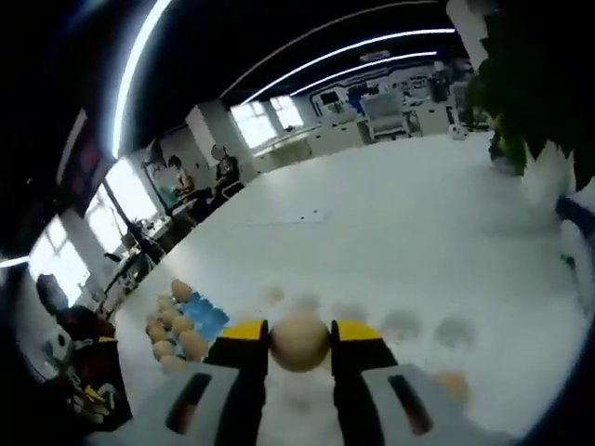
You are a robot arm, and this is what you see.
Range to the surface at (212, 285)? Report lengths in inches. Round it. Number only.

15

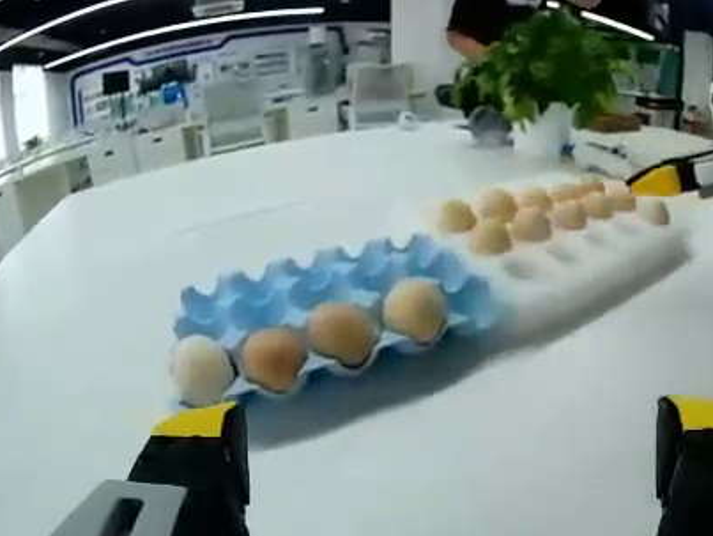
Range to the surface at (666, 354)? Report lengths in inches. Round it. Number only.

8

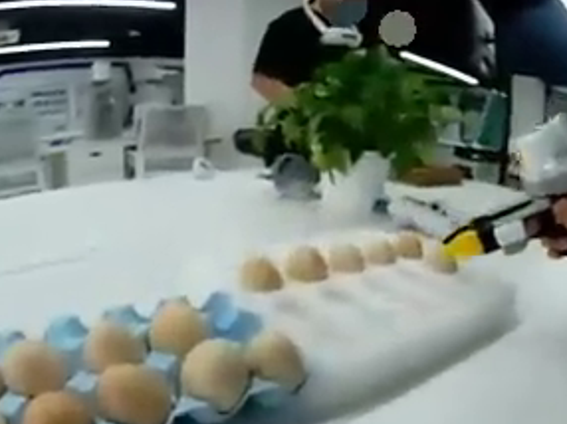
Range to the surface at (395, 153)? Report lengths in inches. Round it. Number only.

31

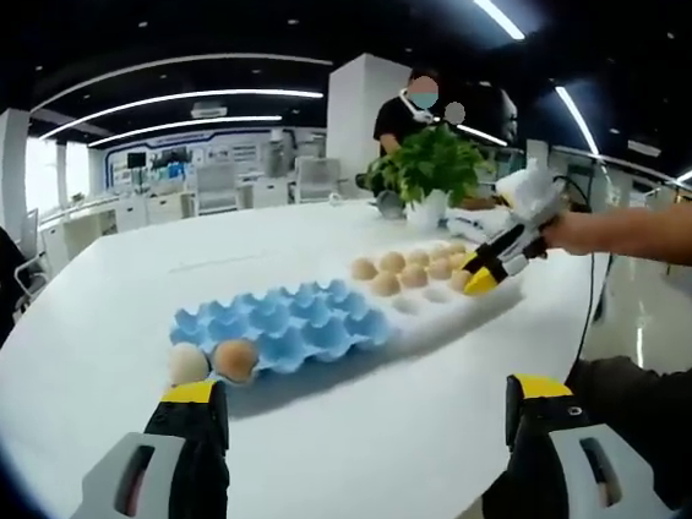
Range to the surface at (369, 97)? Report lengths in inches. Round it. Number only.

118

